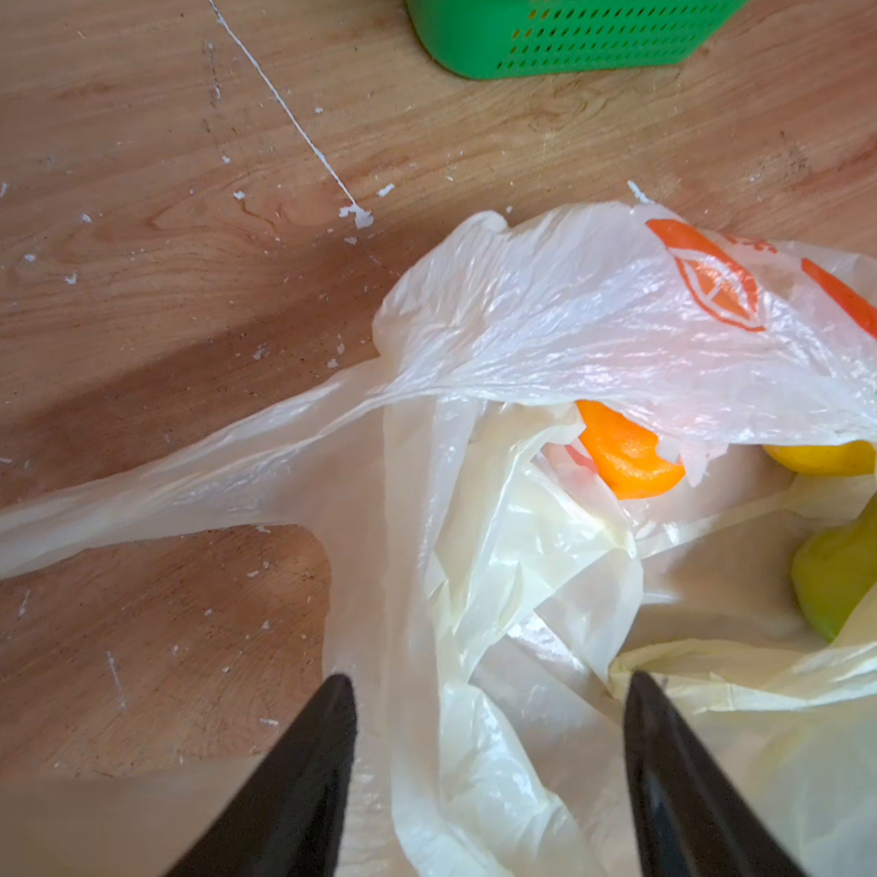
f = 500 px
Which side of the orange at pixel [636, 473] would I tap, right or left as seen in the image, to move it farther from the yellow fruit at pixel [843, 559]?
right
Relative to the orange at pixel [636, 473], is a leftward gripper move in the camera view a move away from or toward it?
away from
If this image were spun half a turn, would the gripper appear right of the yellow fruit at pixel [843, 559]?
yes
